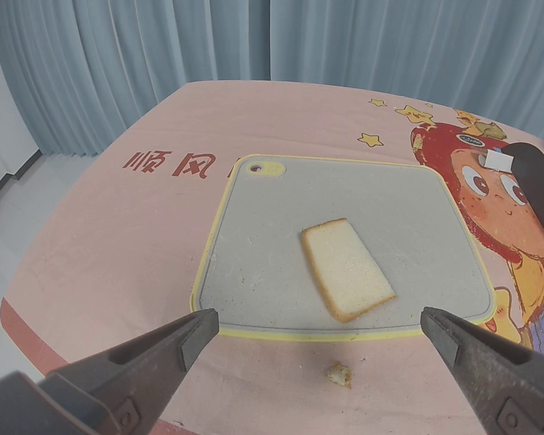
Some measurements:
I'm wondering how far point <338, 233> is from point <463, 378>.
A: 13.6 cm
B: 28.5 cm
A

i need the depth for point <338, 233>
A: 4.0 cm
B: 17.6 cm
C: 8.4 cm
B

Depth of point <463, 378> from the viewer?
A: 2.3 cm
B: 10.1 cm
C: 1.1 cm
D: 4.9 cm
D

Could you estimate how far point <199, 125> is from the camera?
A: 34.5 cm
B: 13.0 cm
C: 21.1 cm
A

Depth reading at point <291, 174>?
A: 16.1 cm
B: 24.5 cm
B

